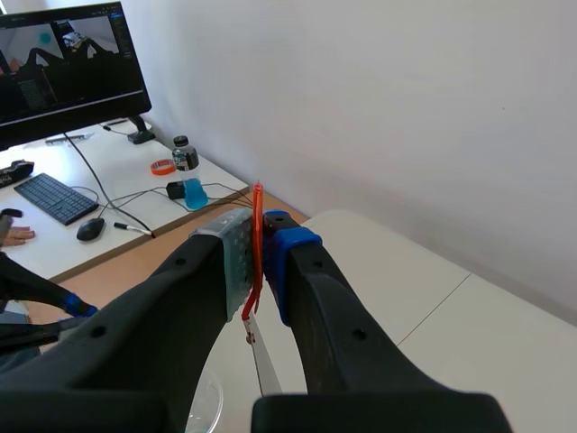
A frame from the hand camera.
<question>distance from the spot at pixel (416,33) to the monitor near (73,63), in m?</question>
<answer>1.113 metres</answer>
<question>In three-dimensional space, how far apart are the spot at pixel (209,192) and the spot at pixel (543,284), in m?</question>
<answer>0.924 metres</answer>
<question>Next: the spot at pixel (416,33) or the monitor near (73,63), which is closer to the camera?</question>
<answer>The spot at pixel (416,33)</answer>
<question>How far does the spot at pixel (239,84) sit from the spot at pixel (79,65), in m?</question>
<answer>0.594 metres</answer>
